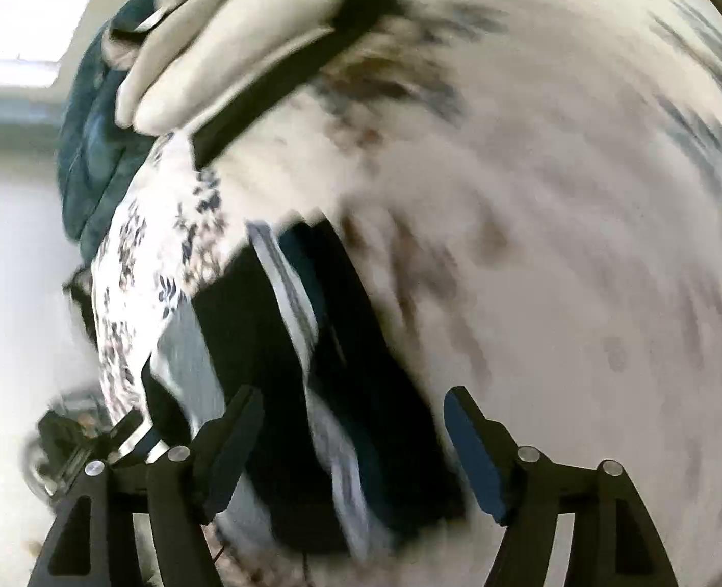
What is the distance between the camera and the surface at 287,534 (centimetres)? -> 15.6 centimetres.
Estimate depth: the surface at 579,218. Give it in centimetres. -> 10.0 centimetres.
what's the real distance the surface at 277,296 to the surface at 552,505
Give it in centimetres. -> 15.8 centimetres.
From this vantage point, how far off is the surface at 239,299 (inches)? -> 7.3 inches.
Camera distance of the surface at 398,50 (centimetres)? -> 14.6 centimetres.
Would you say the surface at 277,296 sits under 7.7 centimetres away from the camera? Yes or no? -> No.
